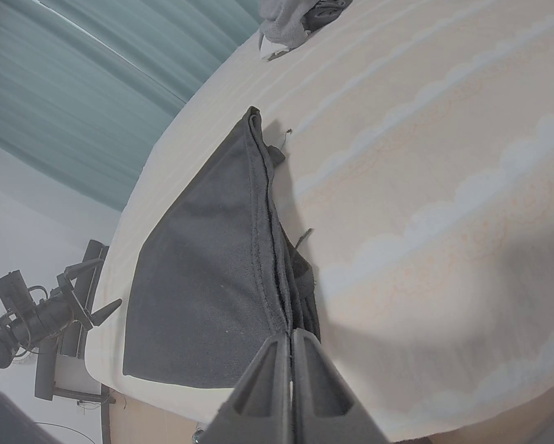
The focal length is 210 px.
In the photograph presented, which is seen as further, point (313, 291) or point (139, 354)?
point (139, 354)

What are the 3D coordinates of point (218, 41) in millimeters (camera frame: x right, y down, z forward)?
(-404, -1202, 1141)

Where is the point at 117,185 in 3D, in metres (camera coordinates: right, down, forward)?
(-1.702, -0.383, 1.948)

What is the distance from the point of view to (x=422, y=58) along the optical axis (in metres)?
0.124

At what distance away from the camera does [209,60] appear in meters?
1.235

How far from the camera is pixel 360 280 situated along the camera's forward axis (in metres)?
0.099

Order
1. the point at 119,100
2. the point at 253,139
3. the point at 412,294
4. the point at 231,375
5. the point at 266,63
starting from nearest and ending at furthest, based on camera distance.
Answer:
the point at 412,294 < the point at 231,375 < the point at 253,139 < the point at 266,63 < the point at 119,100

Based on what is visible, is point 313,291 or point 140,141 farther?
point 140,141

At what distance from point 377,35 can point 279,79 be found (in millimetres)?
154

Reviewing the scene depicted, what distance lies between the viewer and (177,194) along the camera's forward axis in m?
0.367

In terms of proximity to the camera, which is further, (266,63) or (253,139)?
(266,63)

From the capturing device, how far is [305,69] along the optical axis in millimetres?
247

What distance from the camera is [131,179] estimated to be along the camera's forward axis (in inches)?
75.80

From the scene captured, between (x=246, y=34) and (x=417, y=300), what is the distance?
1674mm

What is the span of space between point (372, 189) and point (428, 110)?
6.6 centimetres

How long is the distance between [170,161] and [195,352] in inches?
22.00

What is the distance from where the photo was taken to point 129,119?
57.00 inches

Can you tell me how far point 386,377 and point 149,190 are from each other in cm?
73.9

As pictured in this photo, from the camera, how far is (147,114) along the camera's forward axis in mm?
1456

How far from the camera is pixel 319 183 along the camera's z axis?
0.146 meters

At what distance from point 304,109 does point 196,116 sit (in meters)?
0.568

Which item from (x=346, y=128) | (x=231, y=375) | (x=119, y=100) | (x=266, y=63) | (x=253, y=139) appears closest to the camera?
(x=231, y=375)

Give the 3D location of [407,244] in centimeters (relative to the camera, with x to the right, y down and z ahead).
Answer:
(6.1, 1.1, 9.0)
